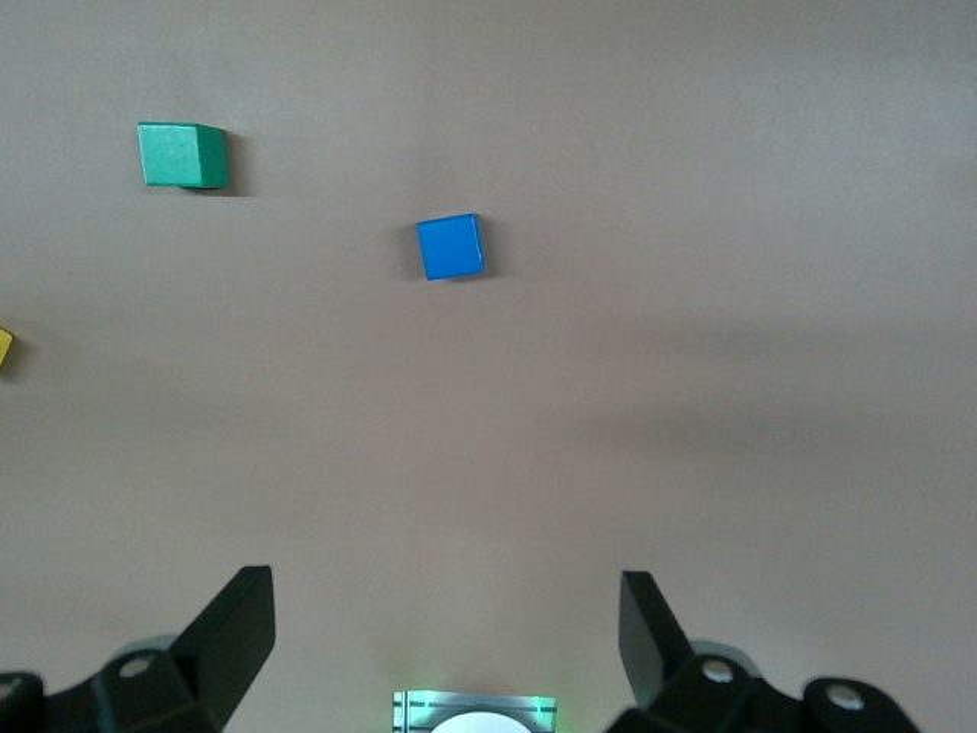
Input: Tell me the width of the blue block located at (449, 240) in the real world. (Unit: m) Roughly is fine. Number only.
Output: 0.05
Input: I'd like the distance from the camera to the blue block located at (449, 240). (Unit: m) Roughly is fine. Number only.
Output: 0.50
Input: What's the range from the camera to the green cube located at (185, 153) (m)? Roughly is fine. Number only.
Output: 0.48
